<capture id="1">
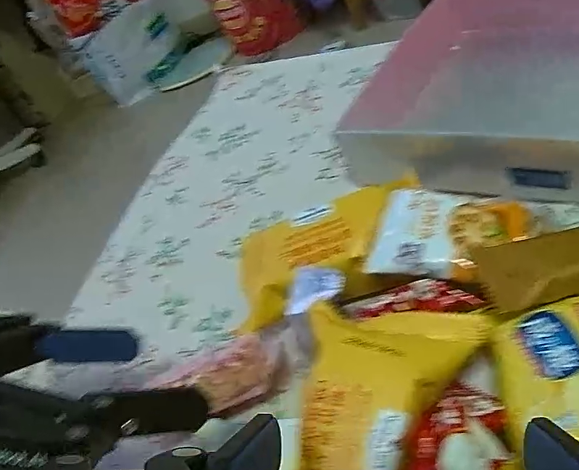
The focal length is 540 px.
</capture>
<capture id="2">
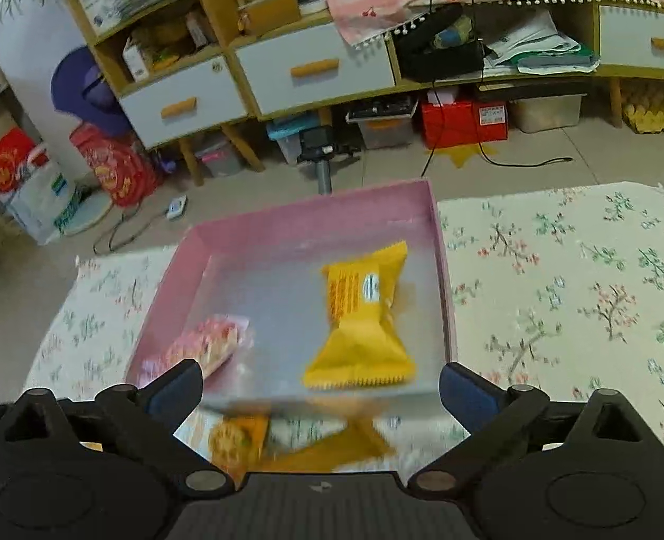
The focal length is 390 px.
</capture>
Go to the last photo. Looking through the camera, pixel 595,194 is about 0.325 m away.
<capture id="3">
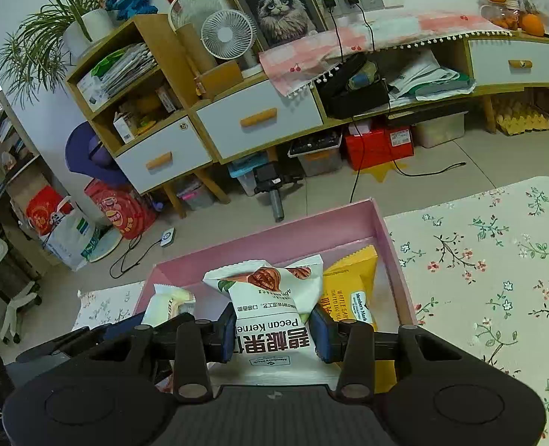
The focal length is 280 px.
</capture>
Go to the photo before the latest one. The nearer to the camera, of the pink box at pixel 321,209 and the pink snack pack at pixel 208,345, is the pink snack pack.
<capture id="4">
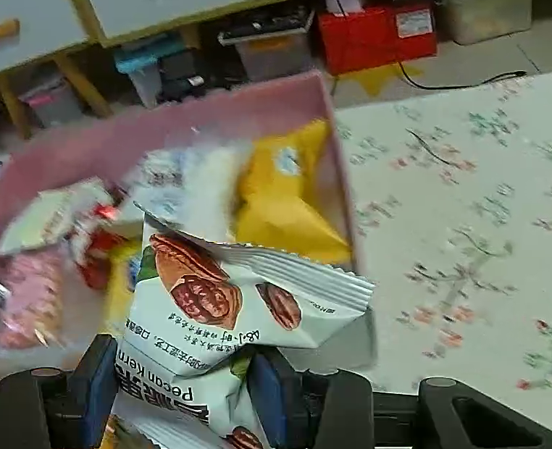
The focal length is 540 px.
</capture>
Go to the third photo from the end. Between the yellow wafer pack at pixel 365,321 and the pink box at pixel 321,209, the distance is 0.154 m.
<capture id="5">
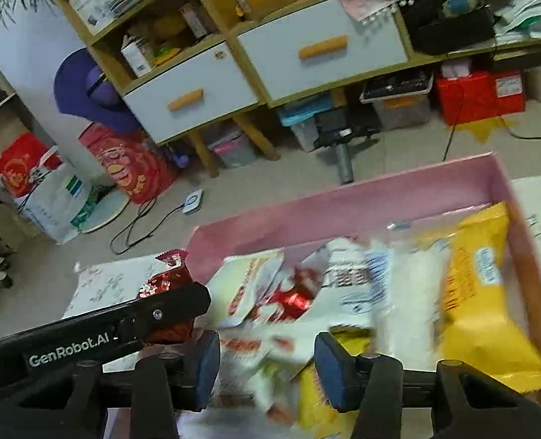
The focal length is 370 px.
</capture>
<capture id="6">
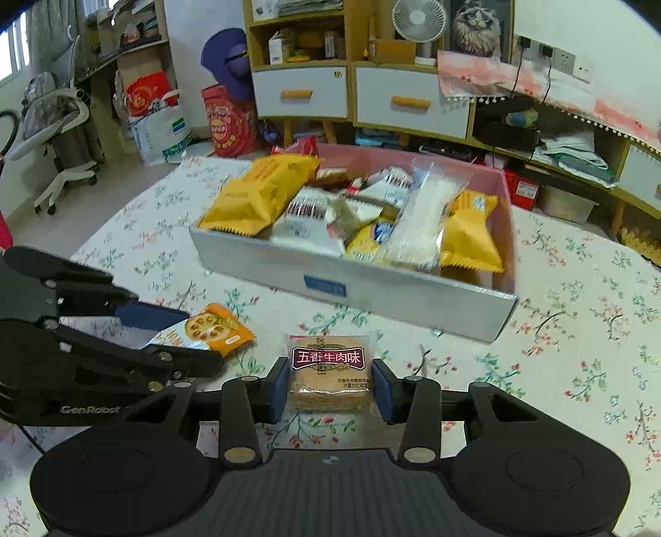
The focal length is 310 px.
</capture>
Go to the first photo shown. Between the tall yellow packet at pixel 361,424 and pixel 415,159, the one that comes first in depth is the tall yellow packet at pixel 361,424.
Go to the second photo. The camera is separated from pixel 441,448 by 0.221 m.
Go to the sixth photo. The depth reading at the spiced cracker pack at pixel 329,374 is 0.132 m.
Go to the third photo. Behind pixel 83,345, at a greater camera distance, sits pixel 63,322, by 0.856 m.
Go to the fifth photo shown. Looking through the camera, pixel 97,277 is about 0.437 m away.
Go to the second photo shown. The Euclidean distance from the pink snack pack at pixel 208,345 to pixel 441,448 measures 0.187 m.
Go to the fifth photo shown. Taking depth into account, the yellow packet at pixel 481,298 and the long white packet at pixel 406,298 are 0.037 m apart.
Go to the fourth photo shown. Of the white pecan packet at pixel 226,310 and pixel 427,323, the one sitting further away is pixel 427,323.
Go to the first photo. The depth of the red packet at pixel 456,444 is 0.170 m.
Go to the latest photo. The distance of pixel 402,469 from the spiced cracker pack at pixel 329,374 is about 0.082 m.
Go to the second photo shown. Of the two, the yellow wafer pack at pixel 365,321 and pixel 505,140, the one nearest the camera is the yellow wafer pack at pixel 365,321.
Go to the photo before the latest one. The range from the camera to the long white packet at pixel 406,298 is 0.155 m.
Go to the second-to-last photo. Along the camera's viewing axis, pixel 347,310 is 0.191 m out.
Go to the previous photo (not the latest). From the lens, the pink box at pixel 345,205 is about 0.274 m away.
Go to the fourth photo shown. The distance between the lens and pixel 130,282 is 0.274 m.
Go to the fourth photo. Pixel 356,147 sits 0.361 m from the camera.
